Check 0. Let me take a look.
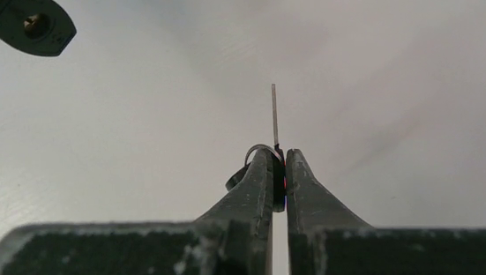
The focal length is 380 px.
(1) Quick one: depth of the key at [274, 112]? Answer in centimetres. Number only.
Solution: 29.2
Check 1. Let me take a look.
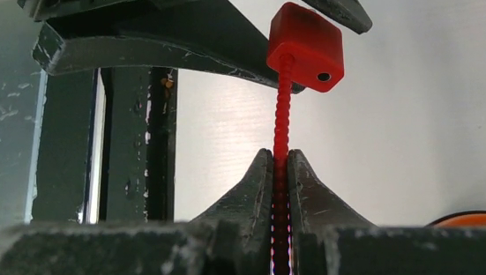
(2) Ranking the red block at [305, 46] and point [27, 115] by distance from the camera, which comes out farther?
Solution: point [27, 115]
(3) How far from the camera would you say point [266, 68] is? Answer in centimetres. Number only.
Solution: 18.6
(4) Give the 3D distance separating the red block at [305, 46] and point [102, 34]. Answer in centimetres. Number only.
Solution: 7.8
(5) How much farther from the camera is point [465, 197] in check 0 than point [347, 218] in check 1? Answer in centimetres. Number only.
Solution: 18.9
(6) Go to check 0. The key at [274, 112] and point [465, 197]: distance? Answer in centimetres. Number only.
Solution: 15.6
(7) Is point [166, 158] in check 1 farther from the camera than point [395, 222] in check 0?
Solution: yes
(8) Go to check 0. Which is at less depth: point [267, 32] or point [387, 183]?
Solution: point [387, 183]
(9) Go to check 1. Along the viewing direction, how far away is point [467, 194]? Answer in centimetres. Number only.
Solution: 23.3
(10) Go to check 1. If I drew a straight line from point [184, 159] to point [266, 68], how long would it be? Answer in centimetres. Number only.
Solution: 15.4
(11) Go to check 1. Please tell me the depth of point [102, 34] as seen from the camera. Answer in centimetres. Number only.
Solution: 14.2
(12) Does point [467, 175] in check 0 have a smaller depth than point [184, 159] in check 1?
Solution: yes
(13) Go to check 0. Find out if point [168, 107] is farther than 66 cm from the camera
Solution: no
